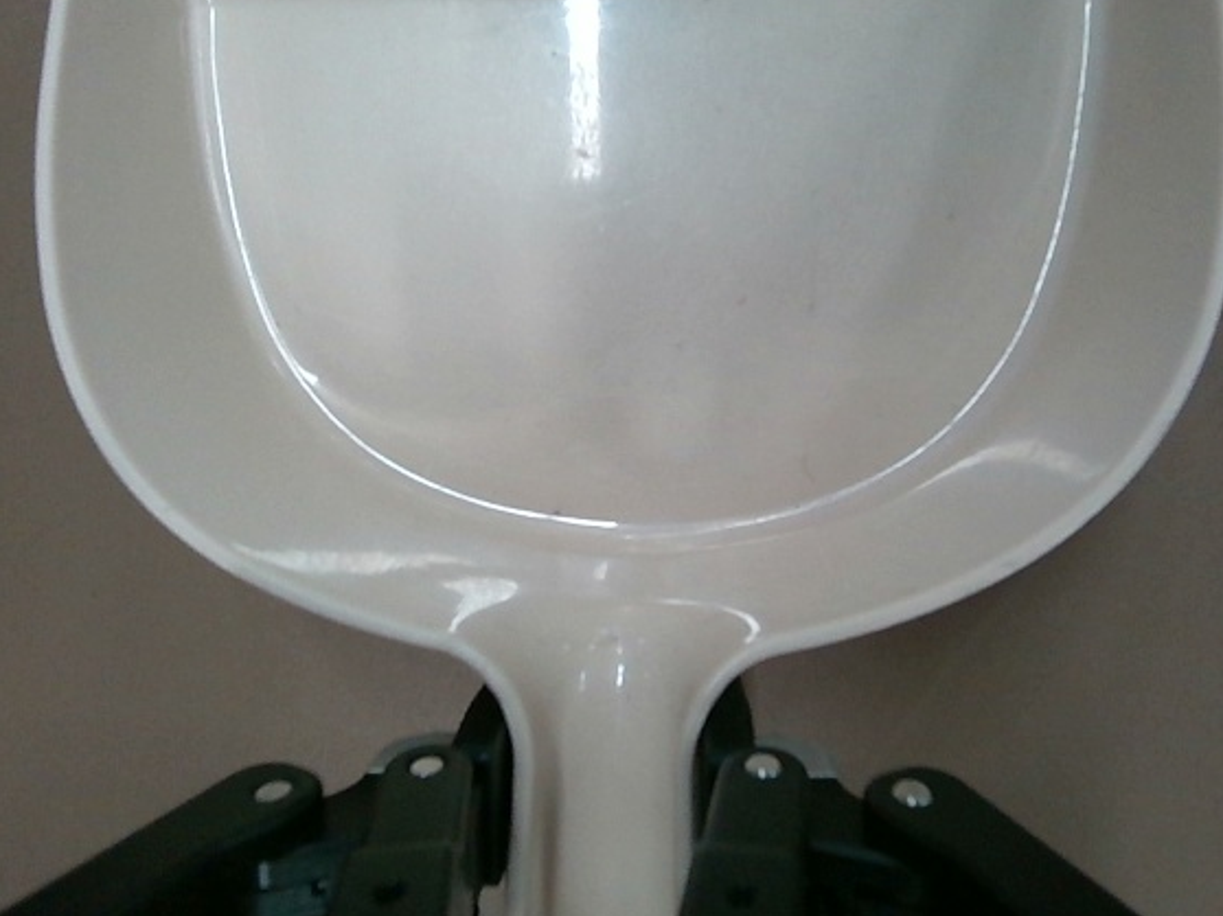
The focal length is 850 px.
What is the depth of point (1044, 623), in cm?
19.2
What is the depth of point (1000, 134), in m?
0.189
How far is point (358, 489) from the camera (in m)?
0.176
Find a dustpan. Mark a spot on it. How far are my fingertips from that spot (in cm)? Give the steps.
Where the fingertips would meet: at (615, 733), depth ≈ 16.4 cm
Dustpan: at (621, 294), depth ≈ 19.0 cm
Forward = object depth − fingertip depth = 19.0 − 16.4 = 2.6 cm
Right of the fingertips ≈ 0.0 cm
Down from the fingertips ≈ -8.9 cm
Total distance = √(forward² + right² + down²) = √(2.6² + 0.0² + (-8.9)²) = 9.3 cm
